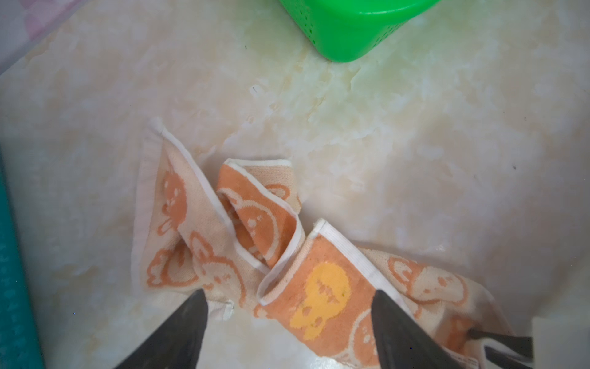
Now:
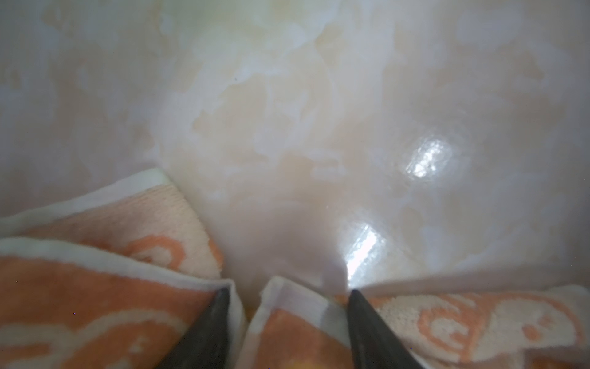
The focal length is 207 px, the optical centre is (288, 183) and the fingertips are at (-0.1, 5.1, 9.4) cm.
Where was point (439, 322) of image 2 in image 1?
[398, 263]
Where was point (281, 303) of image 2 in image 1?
[321, 231]
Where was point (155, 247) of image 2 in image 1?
[279, 188]
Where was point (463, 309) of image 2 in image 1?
[410, 261]
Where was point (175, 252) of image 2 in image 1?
[286, 193]
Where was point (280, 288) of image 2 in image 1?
[322, 224]
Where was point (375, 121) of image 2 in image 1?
[381, 174]
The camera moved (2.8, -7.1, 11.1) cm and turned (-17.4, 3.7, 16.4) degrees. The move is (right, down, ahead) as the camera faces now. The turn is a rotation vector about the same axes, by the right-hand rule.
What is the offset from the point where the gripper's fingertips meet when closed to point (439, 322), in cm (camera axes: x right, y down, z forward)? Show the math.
Match in image 1: (398, 263)
Lens distortion: small
With the camera's turn undone = (398, 263) rotated by (17.4, -3.7, -16.4) degrees = (385, 167)
Disparity in y = 167 - 322 = -155 px
Pixels from centre = 167 - 183 = -16 px
Depth = (focal length * move down - pixels from centre * move ahead) / disparity = (207 * (-7.1) - (-16) * 11.1) / (-155) = (-1469.7 - (-177.6)) / (-155) = -1292.1 / (-155) = 8.3 cm
Right of the camera ≈ 6.1 cm
Down from the camera ≈ 5.2 cm
From the fingertips = (right, down, depth) - fingertips = (6.1, 5.2, 8.3) - (-0.1, 5.1, 9.4) = (6.2, 0.1, -1.1) cm
Would the fingertips close on that exact spot? no
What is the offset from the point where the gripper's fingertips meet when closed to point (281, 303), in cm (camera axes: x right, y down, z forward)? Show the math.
Match in image 1: (321, 231)
Lens distortion: small
With the camera's turn undone = (321, 231) rotated by (17.4, -3.7, -16.4) degrees = (310, 159)
Disparity in y = 159 - 303 = -144 px
Pixels from centre = 159 - 183 = -24 px
Depth = (focal length * move down - pixels from centre * move ahead) / disparity = (207 * (-7.1) - (-24) * 11.1) / (-144) = (-1469.7 - (-266.4)) / (-144) = -1203.3 / (-144) = 8.4 cm
Right of the camera ≈ -0.3 cm
Down from the camera ≈ 4.5 cm
From the fingertips = (right, down, depth) - fingertips = (-0.3, 4.5, 8.4) - (-0.1, 5.1, 9.4) = (-0.2, -0.6, -1.0) cm
Would the fingertips close on that exact spot? maybe
